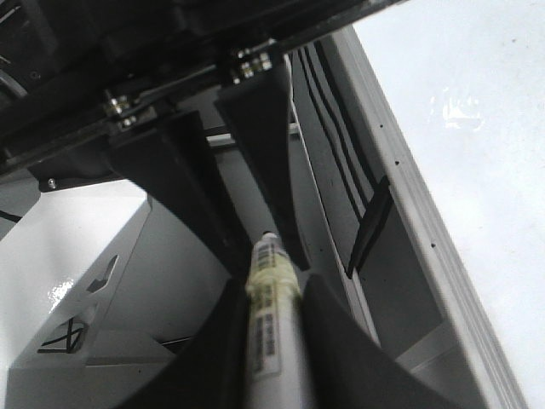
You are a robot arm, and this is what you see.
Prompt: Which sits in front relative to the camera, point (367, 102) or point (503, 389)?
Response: Between point (367, 102) and point (503, 389), the one that comes first in depth is point (503, 389).

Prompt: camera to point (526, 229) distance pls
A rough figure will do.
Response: Measured from the camera, point (526, 229) is 9 inches away.

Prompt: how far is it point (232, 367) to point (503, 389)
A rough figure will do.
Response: Point (503, 389) lies at a distance from point (232, 367) of about 8 inches.

